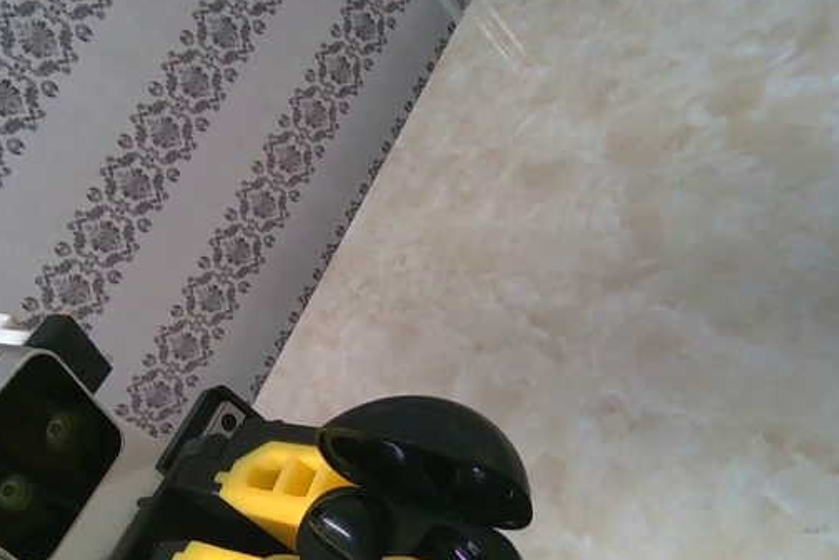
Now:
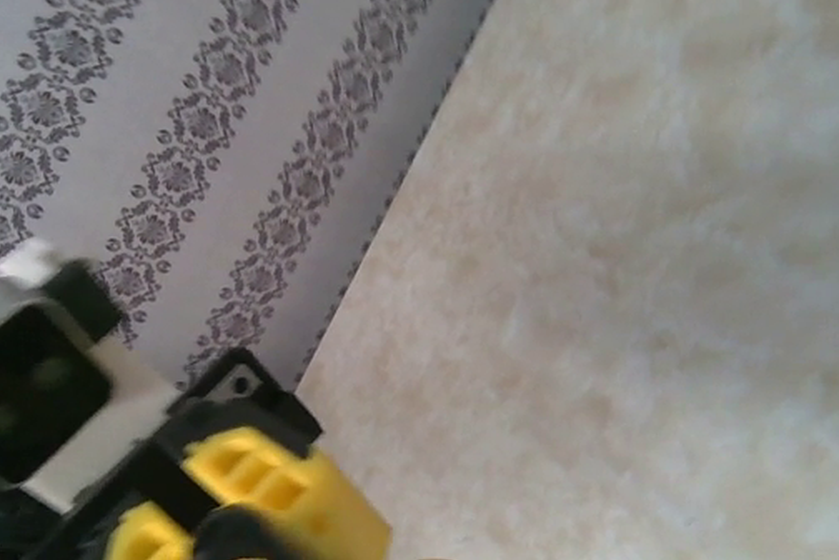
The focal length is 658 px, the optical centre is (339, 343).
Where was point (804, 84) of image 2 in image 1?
[719, 175]
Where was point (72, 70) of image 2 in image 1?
[0, 120]
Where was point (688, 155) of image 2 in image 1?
[620, 234]
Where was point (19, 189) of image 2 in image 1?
out of view
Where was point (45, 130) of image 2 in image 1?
out of view
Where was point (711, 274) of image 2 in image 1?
[652, 342]
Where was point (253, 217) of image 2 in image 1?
[182, 282]
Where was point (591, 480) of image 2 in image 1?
[550, 546]
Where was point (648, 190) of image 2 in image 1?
[585, 265]
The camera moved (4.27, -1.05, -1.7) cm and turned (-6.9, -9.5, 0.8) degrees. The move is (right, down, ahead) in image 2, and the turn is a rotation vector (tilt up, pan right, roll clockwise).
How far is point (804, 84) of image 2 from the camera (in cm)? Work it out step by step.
In image 1: (719, 175)
Lens distortion: small
With the camera's turn undone = (719, 175) rotated by (6.9, 9.5, -0.8) degrees = (900, 53)
Disparity in x = 900 − 804 = 96 px
Pixels from centre = 900 − 339 = 561 px
Depth = (focal length × move right − pixels from centre × move ahead) / disparity = (658 × 4.27 − 561 × (-1.7)) / 96 = (2809.66 − (-953.7)) / 96 = 3763.36 / 96 = 39.2 cm
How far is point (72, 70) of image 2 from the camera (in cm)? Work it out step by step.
In image 1: (0, 120)
Lens distortion: small
With the camera's turn undone = (0, 120) rotated by (6.9, 9.5, -0.8) degrees = (113, 51)
Disparity in x = 113 − 72 = 41 px
Pixels from centre = 113 − 339 = -226 px
Depth = (focal length × move right − pixels from centre × move ahead) / disparity = (658 × 4.27 − (-226) × (-1.7)) / 41 = (2809.66 − 384.2) / 41 = 2425.46 / 41 = 59.2 cm
